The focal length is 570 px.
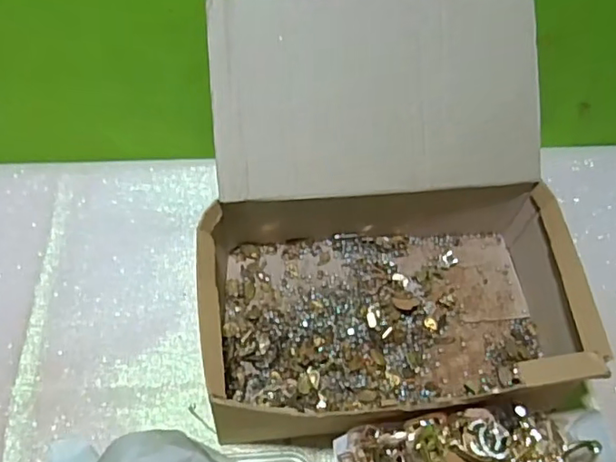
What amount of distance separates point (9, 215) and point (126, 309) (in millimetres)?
175

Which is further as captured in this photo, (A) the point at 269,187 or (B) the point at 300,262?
(B) the point at 300,262

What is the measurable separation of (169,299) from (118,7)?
0.938ft

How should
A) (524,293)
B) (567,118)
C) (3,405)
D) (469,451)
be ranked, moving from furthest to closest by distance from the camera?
(567,118)
(524,293)
(3,405)
(469,451)

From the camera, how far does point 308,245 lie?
2.039ft

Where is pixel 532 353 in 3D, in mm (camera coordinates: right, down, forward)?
(222, 121, 561)

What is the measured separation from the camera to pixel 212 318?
0.467m

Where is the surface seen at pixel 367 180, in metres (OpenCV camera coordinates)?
(0.058, -0.049, 0.549)

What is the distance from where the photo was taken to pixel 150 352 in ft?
1.836

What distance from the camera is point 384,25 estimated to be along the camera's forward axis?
1.748 feet

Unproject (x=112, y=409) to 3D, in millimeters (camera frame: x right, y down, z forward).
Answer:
(-173, 158, 529)

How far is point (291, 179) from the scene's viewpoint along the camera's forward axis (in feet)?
1.763

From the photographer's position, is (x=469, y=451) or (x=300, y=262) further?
(x=300, y=262)

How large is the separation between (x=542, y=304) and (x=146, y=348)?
0.389 meters

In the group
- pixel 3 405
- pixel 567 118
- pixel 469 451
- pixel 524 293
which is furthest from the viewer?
pixel 567 118

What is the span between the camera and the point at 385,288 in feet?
1.952

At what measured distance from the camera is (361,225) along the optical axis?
0.612m

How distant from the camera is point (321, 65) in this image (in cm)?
53.7

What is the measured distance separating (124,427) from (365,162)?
1.056 feet

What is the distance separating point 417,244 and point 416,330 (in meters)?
0.108

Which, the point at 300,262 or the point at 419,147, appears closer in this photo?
the point at 419,147

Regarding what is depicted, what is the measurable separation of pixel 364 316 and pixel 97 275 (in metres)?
0.275

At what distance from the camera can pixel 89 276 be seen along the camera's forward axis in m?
0.601
